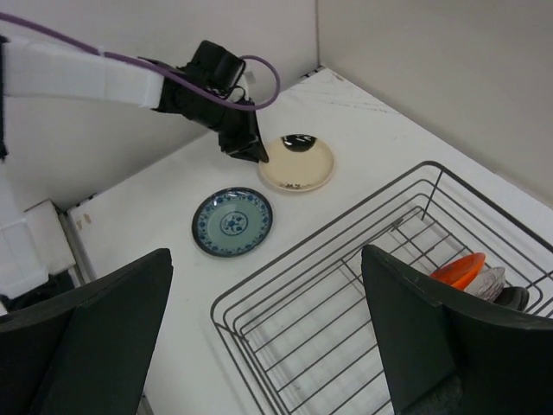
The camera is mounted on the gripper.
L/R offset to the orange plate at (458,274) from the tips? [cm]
Looks like 22.9cm to the right.
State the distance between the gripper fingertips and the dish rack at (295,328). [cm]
Around 40.0cm to the dish rack at (295,328).
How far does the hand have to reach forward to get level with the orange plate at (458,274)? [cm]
Roughly 12.7cm.
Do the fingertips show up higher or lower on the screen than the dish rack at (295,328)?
In the camera image, the fingertips appear higher than the dish rack at (295,328).
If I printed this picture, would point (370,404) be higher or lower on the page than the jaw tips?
In the picture, point (370,404) appears lower than the jaw tips.
